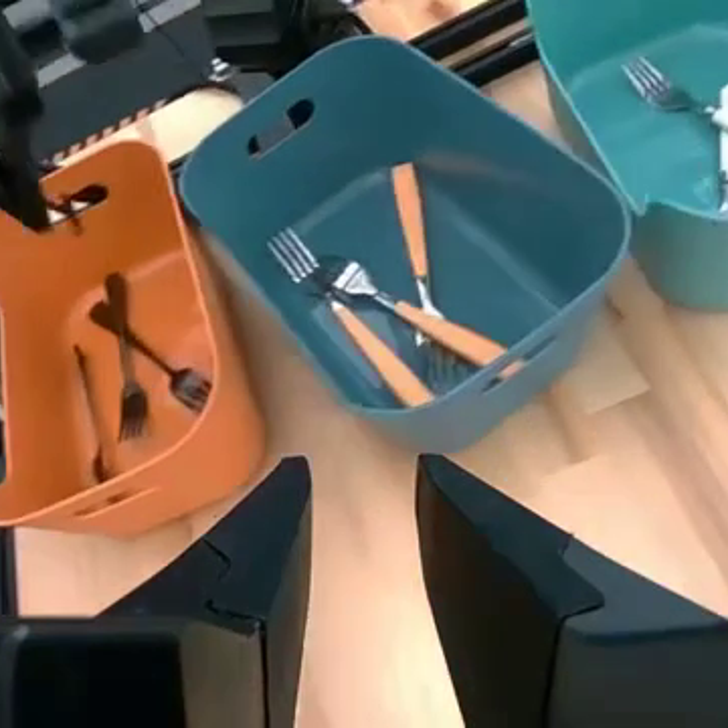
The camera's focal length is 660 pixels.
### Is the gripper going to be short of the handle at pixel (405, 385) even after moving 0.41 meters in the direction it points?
No.

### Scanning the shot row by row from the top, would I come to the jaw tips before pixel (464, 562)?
Yes.

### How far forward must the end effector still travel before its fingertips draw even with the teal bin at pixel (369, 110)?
44.1 centimeters ahead.

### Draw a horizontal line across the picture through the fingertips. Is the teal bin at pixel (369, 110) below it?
No.

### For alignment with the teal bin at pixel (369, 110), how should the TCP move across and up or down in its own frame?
Move the gripper 3.5 centimeters right and 6.3 centimeters up.

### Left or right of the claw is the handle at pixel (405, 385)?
Right for the handle at pixel (405, 385).

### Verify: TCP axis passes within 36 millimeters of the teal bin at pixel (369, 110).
No.

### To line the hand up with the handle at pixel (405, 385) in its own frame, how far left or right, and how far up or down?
The alignment correction needed for the handle at pixel (405, 385) in the gripper frame is 5.5 centimeters right and 11.5 centimeters down.

